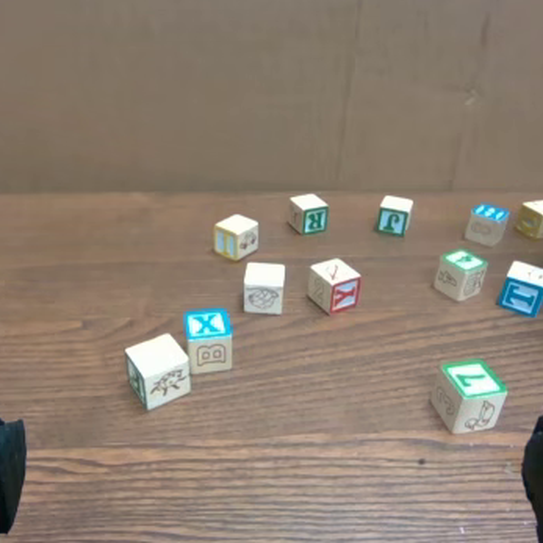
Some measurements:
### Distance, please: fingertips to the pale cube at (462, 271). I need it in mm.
about 365 mm

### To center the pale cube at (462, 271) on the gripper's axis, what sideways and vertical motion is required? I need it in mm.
169 mm right and 118 mm down

